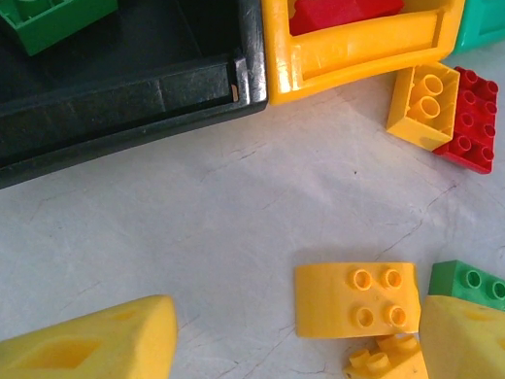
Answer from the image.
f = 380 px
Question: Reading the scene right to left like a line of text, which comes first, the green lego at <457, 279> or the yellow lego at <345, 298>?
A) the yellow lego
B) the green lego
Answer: B) the green lego

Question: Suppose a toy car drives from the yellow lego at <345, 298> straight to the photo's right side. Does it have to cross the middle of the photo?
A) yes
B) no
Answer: B) no

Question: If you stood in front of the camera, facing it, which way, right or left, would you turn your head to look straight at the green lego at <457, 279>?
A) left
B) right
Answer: A) left

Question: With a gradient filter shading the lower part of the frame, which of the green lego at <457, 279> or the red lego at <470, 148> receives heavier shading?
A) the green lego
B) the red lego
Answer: A) the green lego

